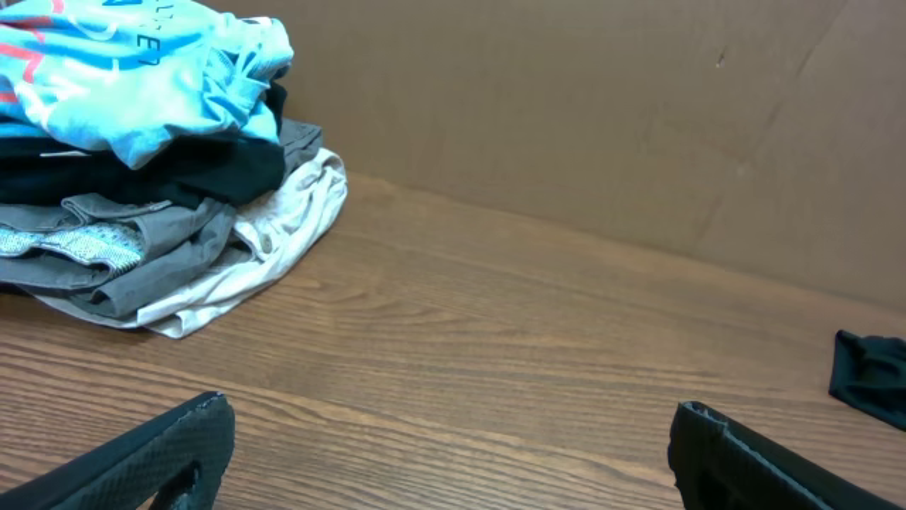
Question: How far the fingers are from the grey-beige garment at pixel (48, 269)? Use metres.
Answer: 0.303 metres

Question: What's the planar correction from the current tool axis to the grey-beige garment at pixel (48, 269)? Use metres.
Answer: left 0.244 metres, down 0.056 metres

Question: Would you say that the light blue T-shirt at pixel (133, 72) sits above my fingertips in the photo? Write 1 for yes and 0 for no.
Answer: 1

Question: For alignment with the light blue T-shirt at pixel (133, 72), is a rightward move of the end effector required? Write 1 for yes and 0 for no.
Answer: 0

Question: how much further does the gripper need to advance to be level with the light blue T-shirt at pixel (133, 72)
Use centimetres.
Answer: 28.0 centimetres

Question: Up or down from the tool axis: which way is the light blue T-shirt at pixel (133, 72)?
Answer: up

